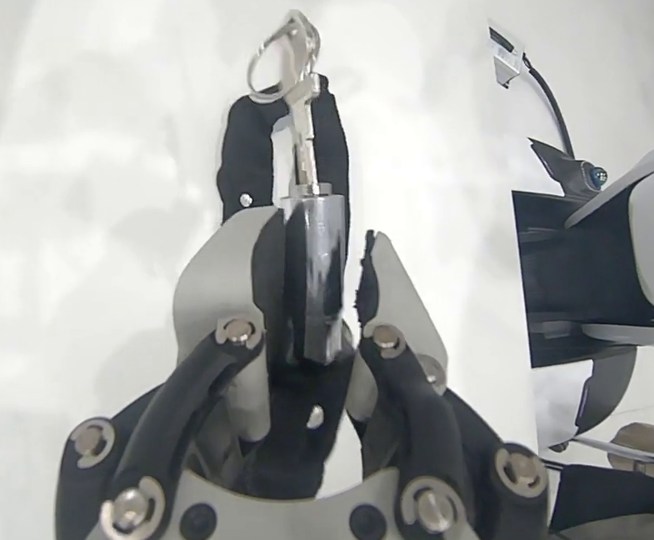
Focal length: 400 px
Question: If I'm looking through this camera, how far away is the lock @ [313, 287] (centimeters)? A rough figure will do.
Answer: Looking through the camera, the lock @ [313, 287] is about 11 centimeters away.

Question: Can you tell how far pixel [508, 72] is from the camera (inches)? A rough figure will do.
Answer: From the viewpoint of this photo, pixel [508, 72] is 51 inches away.

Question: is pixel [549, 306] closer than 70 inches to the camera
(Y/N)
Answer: Y

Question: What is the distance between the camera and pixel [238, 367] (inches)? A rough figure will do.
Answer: Pixel [238, 367] appears at a camera distance of 3 inches.

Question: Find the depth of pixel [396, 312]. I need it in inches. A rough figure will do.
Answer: From the lens, pixel [396, 312] is about 4 inches away.

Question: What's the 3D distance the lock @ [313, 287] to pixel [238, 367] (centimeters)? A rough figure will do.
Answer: The distance from the lock @ [313, 287] to pixel [238, 367] is 4 centimeters.

